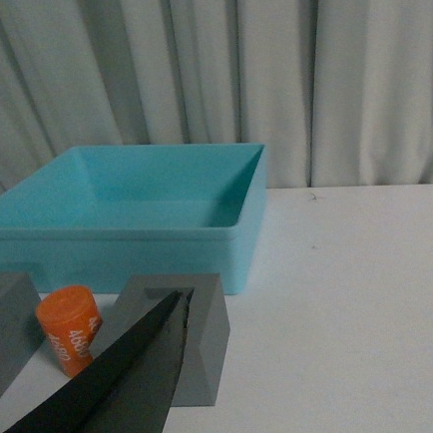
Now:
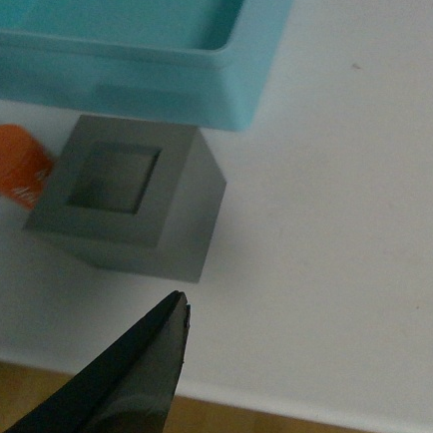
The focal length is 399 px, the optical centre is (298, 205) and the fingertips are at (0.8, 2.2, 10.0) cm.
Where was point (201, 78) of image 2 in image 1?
[215, 249]
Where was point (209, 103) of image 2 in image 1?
[218, 270]
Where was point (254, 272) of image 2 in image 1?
[261, 390]
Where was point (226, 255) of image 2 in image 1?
[236, 380]
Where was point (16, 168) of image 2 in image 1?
[79, 313]
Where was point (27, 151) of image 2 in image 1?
[88, 301]
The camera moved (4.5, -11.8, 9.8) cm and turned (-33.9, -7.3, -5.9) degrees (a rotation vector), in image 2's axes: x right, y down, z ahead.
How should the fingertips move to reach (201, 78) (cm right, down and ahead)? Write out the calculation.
In image 1: (215, 249)
Lens distortion: small
Corrected for the turn = (215, 249) rotated by (33.9, 7.3, 5.9) degrees = (270, -9)
Parallax in y = -9 − 78 = -87 px
Pixels from centre = -9 − 205 = -214 px
Depth = (focal length × move down − pixels from centre × move ahead) ÷ parallax = (399 × (-11.8) − (-214) × 9.8) ÷ (-87) = (-4708.2 − (-2097.2)) ÷ (-87) = -2611 ÷ (-87) = 30.0 cm
Right of the camera = (x − centre x) × depth ÷ focal length = (201 − 298) × 30.0 ÷ 399 = -7.3 cm
Down from the camera = (y − centre y) × depth ÷ focal length = (78 − 205) × 30.0 ÷ 399 = -9.5 cm
Offset = (right, down, depth) − fingertips = (-7.3, -9.5, 30.0) − (0.8, 2.2, 10.0) = (-8.1, -11.7, 20.0) cm
Is that point where the fingertips would close? no
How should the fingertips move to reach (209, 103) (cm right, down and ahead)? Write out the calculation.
In image 1: (218, 270)
Lens distortion: small
Corrected for the turn = (218, 270) rotated by (33.9, 7.3, 5.9) degrees = (273, 16)
Parallax in y = 16 − 103 = -87 px
Pixels from centre = 16 − 205 = -189 px
Depth = (focal length × move down − pixels from centre × move ahead) ÷ parallax = (399 × (-11.8) − (-189) × 9.8) ÷ (-87) = (-4708.2 − (-1852.2)) ÷ (-87) = -2856 ÷ (-87) = 32.8 cm
Right of the camera ≈ -7.5 cm
Down from the camera ≈ -8.5 cm
Offset = (right, down, depth) − fingertips = (-7.5, -8.5, 32.8) − (0.8, 2.2, 10.0) = (-8.3, -10.7, 22.8) cm
Is that point where the fingertips would close? no
